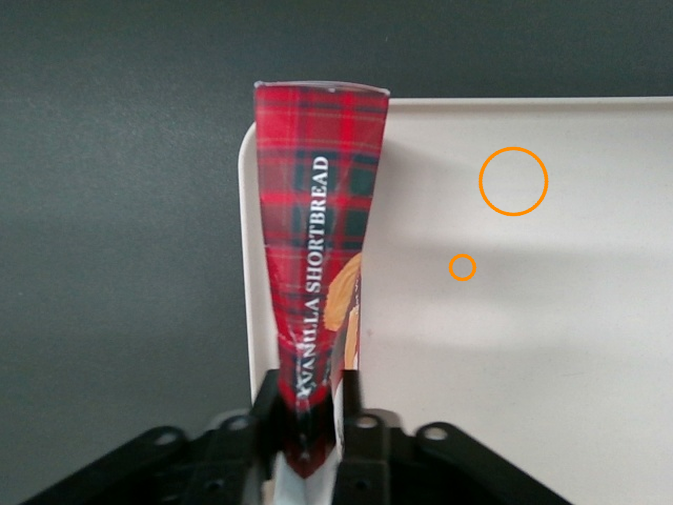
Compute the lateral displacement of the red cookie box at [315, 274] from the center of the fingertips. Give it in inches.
right 0.2
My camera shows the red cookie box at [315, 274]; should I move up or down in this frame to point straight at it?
up
